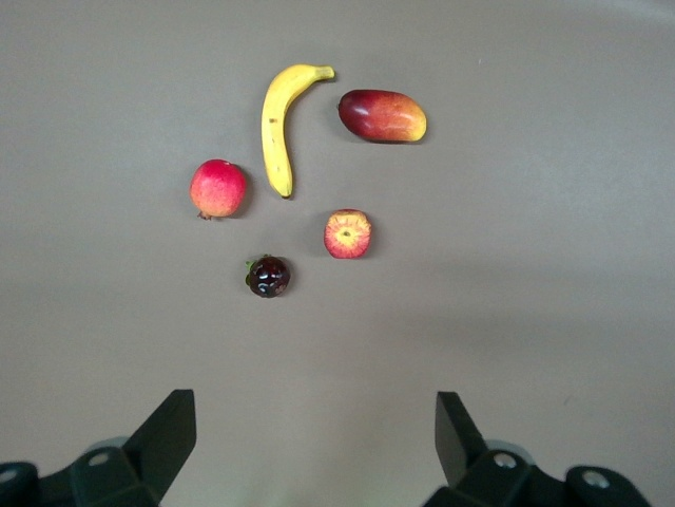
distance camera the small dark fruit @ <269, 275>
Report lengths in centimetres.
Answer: Its depth is about 58.2 cm.
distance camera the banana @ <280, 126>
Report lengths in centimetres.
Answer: Its depth is about 56.9 cm.
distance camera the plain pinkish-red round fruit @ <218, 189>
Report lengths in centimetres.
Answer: Its depth is about 55.0 cm.
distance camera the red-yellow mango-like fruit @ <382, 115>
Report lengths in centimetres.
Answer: Its depth is about 54.0 cm.
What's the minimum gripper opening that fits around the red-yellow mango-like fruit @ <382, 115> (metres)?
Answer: Roughly 0.064 m.
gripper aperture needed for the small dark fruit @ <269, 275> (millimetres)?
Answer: 59 mm or so.
